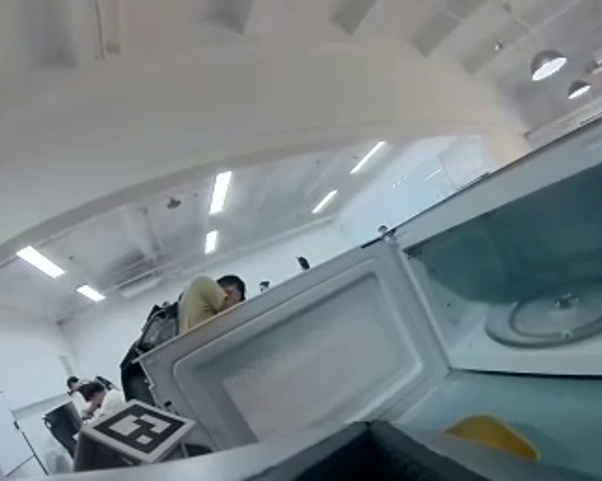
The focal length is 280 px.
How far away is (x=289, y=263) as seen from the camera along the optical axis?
5.910 metres

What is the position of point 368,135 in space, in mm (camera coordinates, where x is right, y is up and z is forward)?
(697, 1178, 3009)

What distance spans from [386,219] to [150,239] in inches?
172.98

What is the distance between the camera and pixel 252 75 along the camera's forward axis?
2.674 metres

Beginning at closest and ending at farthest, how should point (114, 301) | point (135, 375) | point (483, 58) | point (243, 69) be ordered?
point (135, 375)
point (243, 69)
point (483, 58)
point (114, 301)

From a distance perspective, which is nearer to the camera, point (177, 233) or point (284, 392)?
point (284, 392)

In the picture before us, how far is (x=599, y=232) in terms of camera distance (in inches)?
11.63

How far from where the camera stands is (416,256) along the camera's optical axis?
0.393 metres

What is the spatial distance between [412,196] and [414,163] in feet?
2.304

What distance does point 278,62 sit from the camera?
2845 mm

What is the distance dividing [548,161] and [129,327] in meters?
6.591

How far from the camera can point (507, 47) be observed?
3.680m

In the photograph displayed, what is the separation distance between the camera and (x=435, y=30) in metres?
3.529

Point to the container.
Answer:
(487, 435)

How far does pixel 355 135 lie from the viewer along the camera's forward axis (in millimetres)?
2926

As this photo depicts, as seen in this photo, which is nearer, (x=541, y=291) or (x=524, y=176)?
(x=524, y=176)

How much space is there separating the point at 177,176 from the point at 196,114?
570 millimetres

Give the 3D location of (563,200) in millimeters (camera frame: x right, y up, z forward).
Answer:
(426, 85, 343)
